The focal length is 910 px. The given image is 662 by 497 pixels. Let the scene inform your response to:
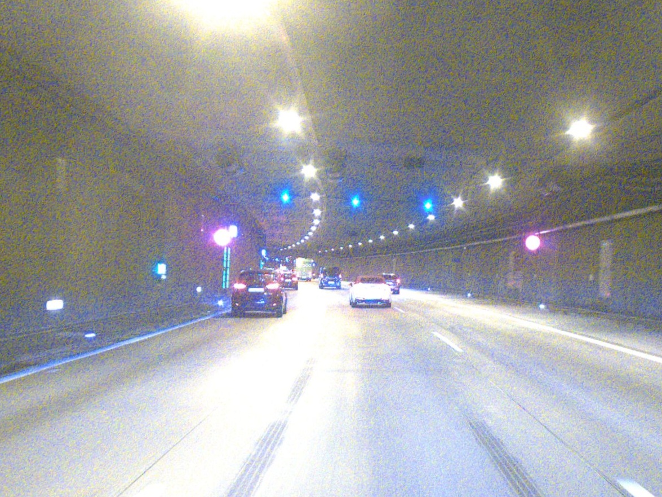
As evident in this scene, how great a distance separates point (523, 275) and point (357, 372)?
1414 inches

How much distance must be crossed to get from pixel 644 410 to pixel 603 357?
7.02 m

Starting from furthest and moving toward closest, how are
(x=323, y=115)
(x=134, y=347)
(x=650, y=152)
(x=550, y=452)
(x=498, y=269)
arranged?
(x=498, y=269), (x=650, y=152), (x=323, y=115), (x=134, y=347), (x=550, y=452)

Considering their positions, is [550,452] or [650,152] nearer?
[550,452]

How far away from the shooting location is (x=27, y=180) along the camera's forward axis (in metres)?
18.6

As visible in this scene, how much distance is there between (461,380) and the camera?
13335 mm

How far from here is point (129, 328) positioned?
919 inches

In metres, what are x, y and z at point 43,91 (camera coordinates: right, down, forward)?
(-5.72, -2.99, 18.92)

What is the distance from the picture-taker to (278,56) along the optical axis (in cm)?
1638

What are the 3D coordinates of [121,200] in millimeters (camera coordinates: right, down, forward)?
(-5745, -1250, 25828)

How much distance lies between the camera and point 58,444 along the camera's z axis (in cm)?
817

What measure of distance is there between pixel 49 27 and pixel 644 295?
20.8m

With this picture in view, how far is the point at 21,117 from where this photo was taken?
59.3 feet

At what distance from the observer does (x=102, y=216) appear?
23.9 metres

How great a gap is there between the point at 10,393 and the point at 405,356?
24.8 feet

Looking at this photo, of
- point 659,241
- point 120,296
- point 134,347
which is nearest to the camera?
point 134,347

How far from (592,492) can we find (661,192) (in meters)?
22.4

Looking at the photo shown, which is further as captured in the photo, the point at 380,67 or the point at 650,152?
the point at 650,152

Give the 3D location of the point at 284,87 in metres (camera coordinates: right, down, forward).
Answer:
(-0.95, -3.18, 19.14)

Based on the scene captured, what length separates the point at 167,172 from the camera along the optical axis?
31.7 m

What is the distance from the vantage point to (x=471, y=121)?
848 inches

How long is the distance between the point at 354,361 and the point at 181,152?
20.0 meters

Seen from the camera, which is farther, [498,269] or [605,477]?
[498,269]
